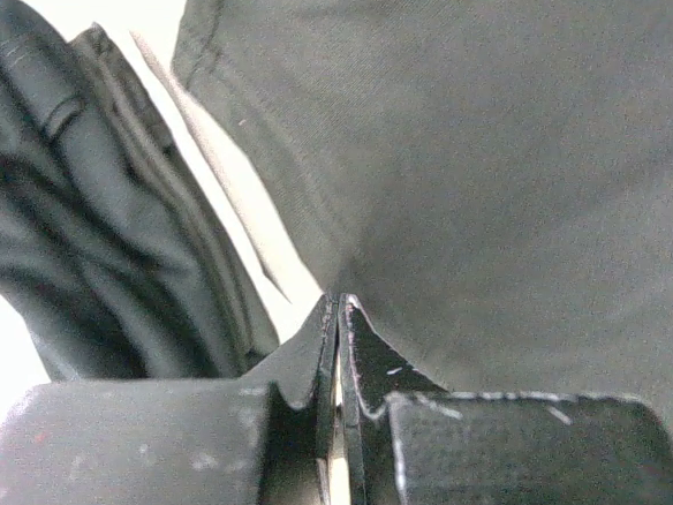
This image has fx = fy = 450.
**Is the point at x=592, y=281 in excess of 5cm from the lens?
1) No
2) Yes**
2

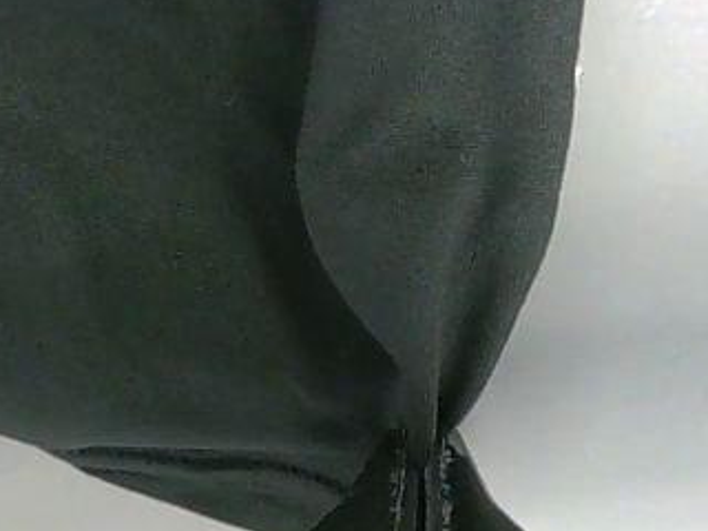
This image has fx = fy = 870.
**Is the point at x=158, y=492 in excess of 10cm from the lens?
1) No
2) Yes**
2

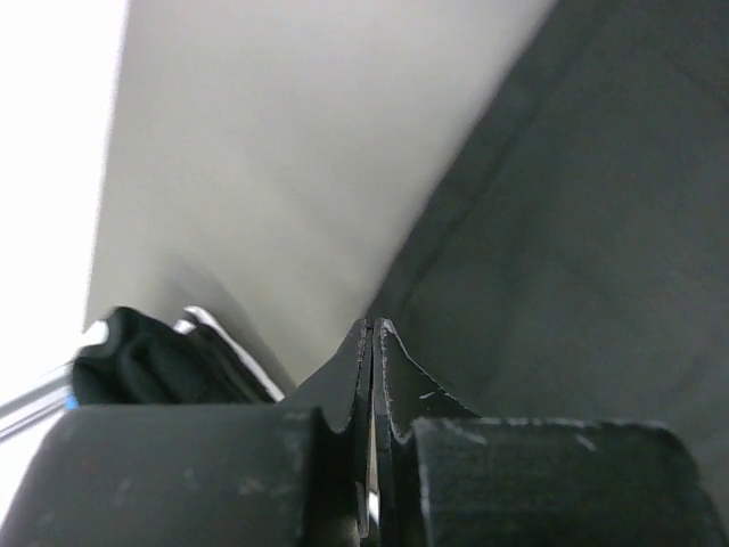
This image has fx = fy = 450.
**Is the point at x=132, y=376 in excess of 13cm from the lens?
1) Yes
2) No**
1

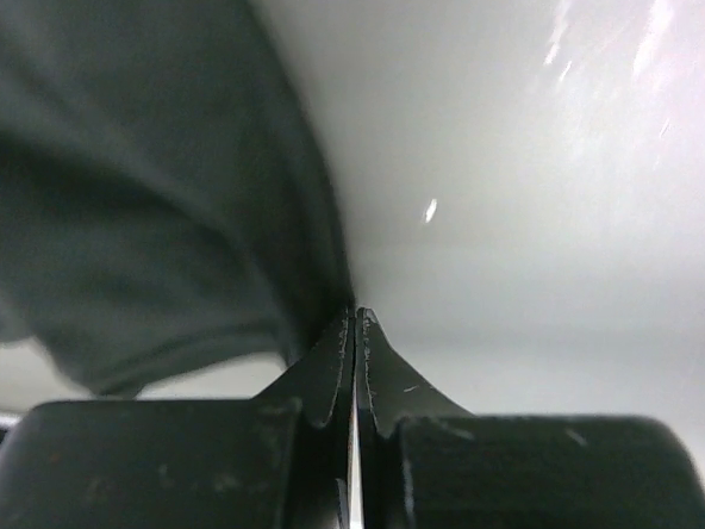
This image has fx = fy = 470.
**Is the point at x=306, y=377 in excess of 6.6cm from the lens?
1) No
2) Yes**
2

